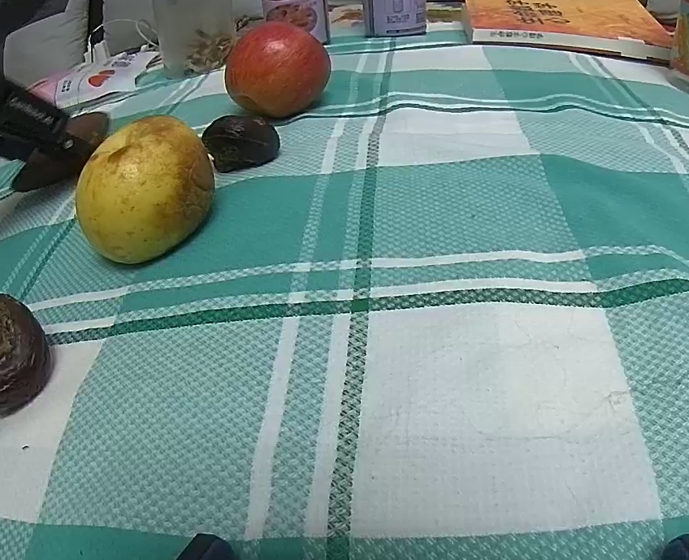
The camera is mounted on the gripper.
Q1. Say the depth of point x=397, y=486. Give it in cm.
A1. The camera is 11.2cm from point x=397, y=486.

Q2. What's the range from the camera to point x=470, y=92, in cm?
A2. Maybe 31.3cm.

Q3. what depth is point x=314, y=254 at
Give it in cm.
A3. Point x=314, y=254 sits about 19.0cm away.

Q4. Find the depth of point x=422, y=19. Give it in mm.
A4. 465mm, roughly.

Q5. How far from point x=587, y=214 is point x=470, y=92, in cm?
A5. My estimate is 16.1cm.

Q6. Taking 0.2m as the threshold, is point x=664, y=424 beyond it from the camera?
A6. no

